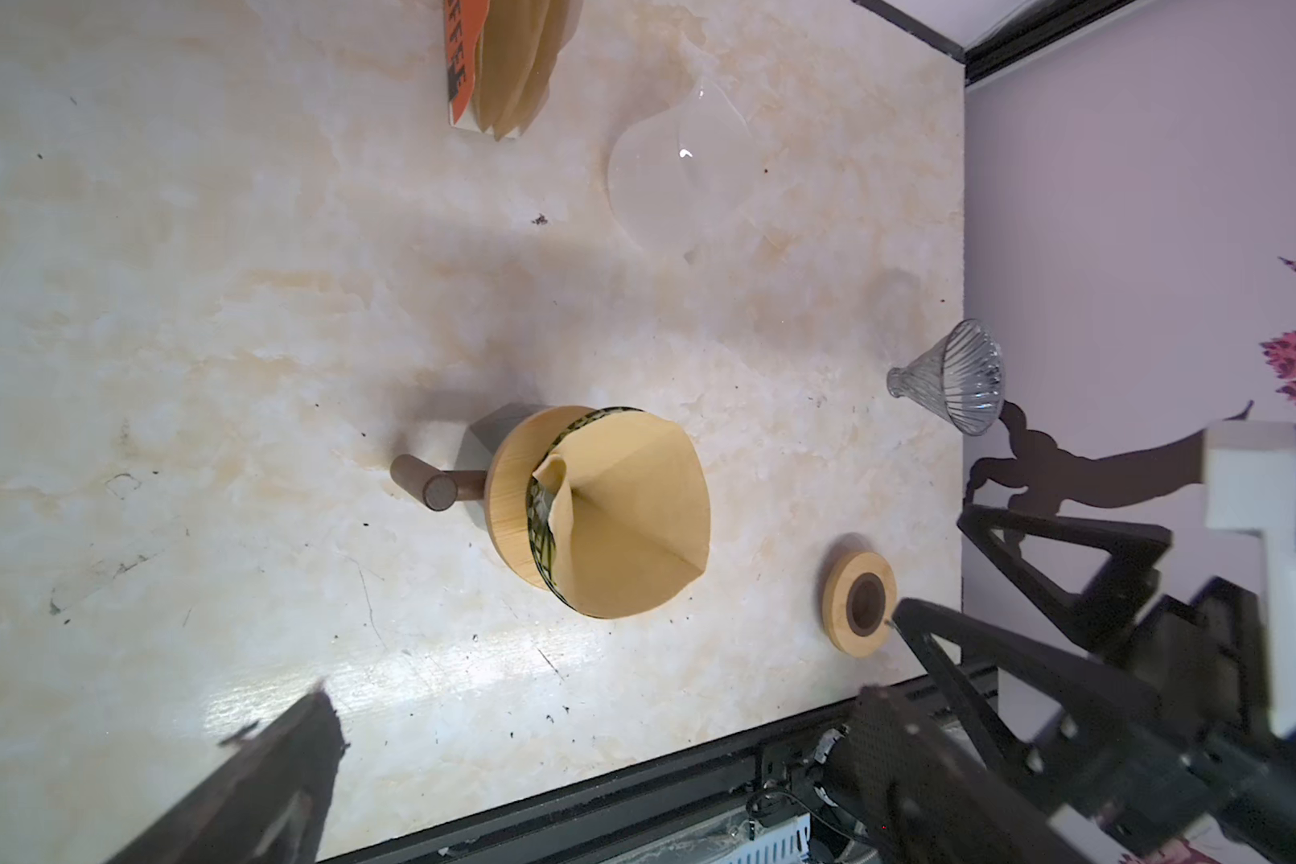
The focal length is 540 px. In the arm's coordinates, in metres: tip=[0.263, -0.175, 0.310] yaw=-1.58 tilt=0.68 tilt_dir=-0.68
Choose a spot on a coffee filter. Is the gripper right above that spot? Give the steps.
Coffee filter: pixel (635, 528)
Where the gripper would land: (386, 523)
Offset right in the picture ≈ 0.115 m
Offset up in the picture ≈ 0.005 m
Picture right, in the arm's axes = (cos(yaw), sin(yaw)) = (cos(-1.58), sin(-1.58)) = (-0.009, -1.000)
Picture up, in the arm's axes = (-sin(yaw), cos(yaw)) = (1.000, -0.009)
Move = offset right × picture right + offset up × picture up = 0.115 × (-0.009, -1.000) + 0.005 × (1.000, -0.009) = (0.004, -0.115) m
Target = tip + move = (0.263, -0.175) + (0.004, -0.115) = (0.267, -0.290) m
Distance to move = √(0.004² + (-0.115)²) = 0.115 m
Lined up (within 0.02 m)? 0.115 ≥ 0.02, so no
